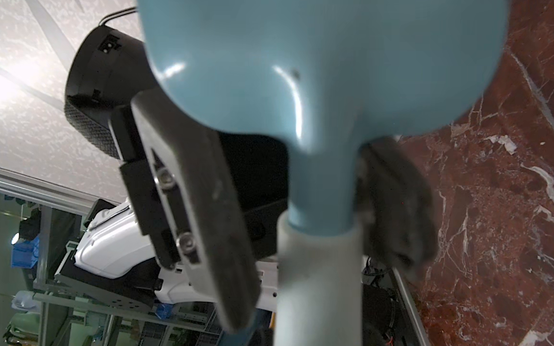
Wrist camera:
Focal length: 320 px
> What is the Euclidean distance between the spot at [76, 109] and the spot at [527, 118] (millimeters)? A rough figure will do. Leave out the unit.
438
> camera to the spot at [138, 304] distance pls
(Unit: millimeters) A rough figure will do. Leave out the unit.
424
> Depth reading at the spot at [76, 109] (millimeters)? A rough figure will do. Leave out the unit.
186
